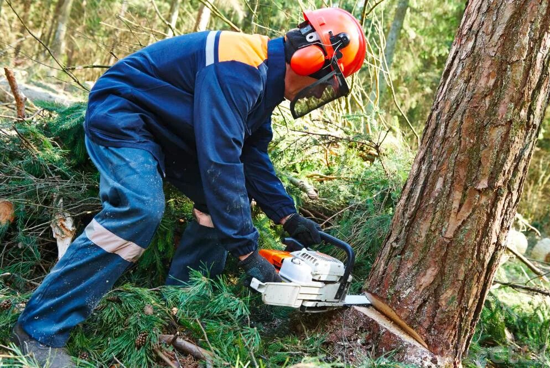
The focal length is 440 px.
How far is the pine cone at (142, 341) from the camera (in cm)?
215.4
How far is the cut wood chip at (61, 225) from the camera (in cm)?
287.3
